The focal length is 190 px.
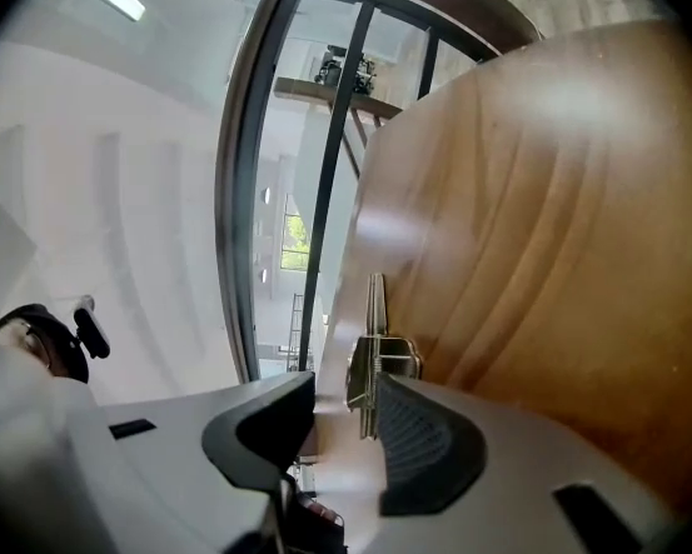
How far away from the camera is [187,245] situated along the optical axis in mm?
3342

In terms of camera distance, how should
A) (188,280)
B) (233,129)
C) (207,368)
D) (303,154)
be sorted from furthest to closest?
(207,368) → (188,280) → (303,154) → (233,129)

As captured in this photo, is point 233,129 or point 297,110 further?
point 297,110

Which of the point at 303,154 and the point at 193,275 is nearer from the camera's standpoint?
the point at 303,154

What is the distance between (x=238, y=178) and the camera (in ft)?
1.178

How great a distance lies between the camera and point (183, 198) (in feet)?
9.659

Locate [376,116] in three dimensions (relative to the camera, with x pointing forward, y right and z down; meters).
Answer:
(1.438, 0.271, -1.472)

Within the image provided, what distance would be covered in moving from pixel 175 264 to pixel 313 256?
4255 mm

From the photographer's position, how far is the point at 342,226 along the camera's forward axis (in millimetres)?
1889

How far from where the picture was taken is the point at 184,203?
3013 mm

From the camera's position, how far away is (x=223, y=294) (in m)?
0.468

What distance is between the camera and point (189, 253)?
3468mm

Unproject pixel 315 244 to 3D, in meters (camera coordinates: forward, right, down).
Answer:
(0.487, -0.078, -0.085)

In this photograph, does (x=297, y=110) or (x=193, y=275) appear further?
(x=193, y=275)

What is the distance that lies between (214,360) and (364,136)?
6.117 metres

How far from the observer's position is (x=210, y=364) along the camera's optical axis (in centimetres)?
436.4

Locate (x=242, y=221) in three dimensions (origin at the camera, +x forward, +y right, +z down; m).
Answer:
(0.409, -0.245, -0.131)

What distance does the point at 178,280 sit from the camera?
10.561ft

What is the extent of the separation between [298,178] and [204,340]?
5.054m

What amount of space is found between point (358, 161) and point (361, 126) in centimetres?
32.6

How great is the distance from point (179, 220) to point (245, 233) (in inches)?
161.68

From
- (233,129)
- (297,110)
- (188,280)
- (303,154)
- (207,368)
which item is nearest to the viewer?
(233,129)

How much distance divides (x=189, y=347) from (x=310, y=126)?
5.109 metres
